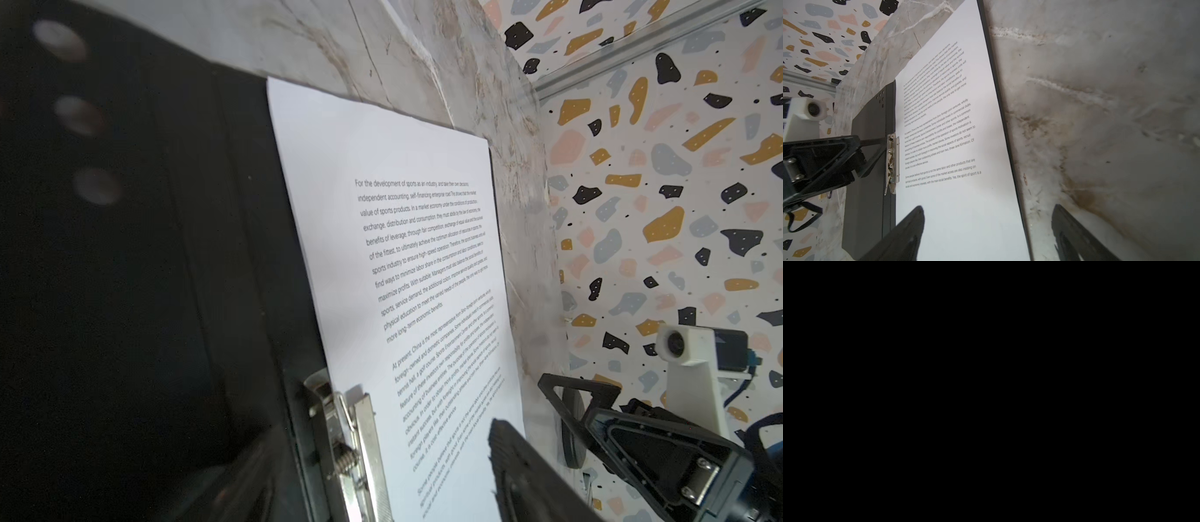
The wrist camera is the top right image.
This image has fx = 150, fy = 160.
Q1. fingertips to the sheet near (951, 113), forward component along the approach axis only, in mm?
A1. 112 mm or so.

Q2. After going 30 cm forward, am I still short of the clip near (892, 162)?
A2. No

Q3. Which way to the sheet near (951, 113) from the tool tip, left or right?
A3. Pretty sure it's left.

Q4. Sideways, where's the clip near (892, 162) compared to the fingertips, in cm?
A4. 16.0 cm to the left, more or less.

